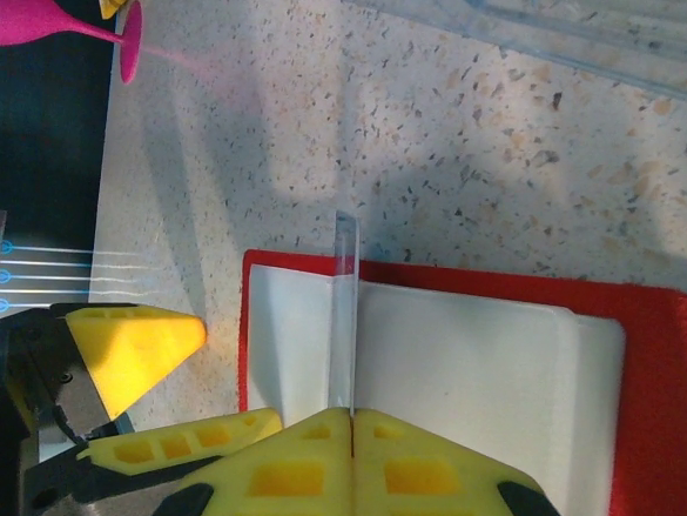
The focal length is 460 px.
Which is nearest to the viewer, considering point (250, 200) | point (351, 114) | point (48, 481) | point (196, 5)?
point (48, 481)

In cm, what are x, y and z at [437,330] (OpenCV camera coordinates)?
(2.2, 1.7, 10.7)

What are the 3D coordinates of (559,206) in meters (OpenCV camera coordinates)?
(0.044, -0.011, 0.094)

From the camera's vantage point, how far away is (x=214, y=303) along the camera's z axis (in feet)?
0.778

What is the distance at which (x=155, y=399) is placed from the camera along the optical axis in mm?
312

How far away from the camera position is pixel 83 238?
59.7cm

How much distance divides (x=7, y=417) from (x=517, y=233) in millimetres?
175

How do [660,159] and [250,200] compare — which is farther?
[250,200]

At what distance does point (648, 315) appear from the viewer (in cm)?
7.8

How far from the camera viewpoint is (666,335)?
75 millimetres

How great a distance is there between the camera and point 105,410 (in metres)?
0.222

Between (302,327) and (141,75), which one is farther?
(141,75)

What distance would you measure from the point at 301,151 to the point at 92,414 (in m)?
0.162

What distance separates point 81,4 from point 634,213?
0.657 m

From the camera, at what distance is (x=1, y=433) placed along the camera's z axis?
15.7 centimetres

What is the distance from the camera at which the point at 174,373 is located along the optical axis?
28.4 cm

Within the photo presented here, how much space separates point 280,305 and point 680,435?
122 mm
